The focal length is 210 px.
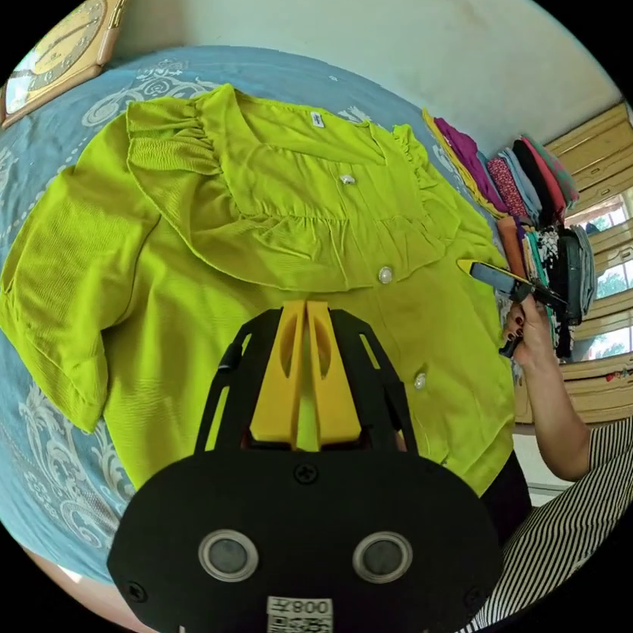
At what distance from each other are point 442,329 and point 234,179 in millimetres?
332

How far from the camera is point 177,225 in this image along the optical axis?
0.134 meters

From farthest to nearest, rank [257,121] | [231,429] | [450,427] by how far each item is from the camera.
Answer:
1. [450,427]
2. [257,121]
3. [231,429]

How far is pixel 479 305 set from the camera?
14.08 inches

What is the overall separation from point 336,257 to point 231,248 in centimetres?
11.3

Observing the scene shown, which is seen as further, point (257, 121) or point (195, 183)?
point (257, 121)

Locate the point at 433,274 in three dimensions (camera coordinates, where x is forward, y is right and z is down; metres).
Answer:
(0.306, 0.185, -0.065)

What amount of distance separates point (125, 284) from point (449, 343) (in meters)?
0.395

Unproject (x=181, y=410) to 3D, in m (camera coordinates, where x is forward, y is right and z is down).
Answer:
(0.143, -0.109, 0.078)

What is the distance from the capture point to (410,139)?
1.159ft

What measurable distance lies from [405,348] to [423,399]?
0.249 ft

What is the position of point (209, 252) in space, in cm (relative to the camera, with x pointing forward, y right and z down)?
(16.0, -9.0, -5.4)

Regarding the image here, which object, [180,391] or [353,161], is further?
[353,161]

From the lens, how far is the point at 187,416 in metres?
0.145

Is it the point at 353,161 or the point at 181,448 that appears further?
the point at 353,161

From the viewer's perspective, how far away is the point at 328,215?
238 mm

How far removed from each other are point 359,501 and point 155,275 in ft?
0.611

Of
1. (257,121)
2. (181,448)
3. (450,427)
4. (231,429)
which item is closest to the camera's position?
(231,429)

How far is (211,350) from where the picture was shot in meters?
0.158

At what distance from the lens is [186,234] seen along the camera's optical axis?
140 mm

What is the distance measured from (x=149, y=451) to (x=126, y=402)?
46mm

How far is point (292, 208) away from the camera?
216 millimetres

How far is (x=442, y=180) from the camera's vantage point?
41.9 cm
